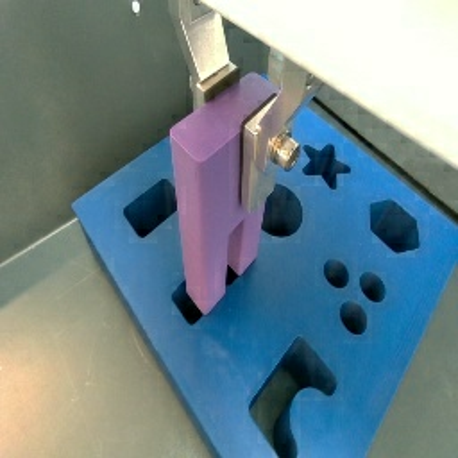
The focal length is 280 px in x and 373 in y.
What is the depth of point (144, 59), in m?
0.263
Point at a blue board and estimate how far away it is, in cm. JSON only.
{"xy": [308, 351], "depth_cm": 18.1}
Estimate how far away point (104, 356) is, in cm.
21.5
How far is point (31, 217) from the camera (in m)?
0.248
